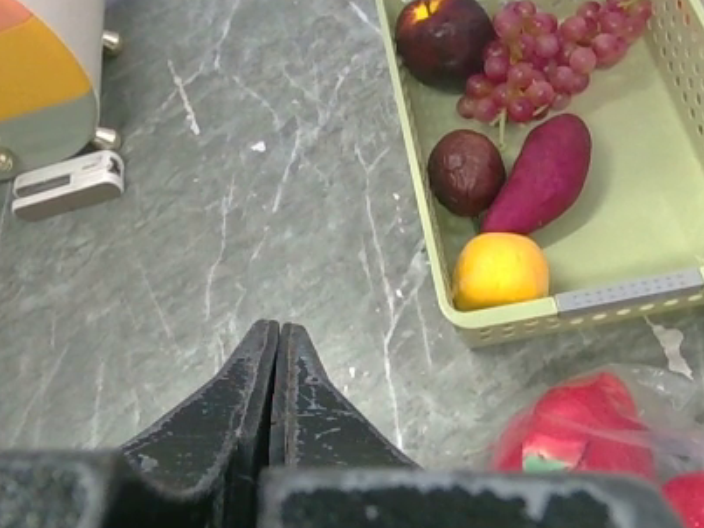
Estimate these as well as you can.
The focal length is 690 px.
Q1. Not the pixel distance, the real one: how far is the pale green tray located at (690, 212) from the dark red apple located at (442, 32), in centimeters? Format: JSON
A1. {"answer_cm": 21.7}

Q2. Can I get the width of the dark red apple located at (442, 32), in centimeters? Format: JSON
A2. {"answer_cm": 7.5}

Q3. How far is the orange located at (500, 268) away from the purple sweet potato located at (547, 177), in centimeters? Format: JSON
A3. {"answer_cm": 8.3}

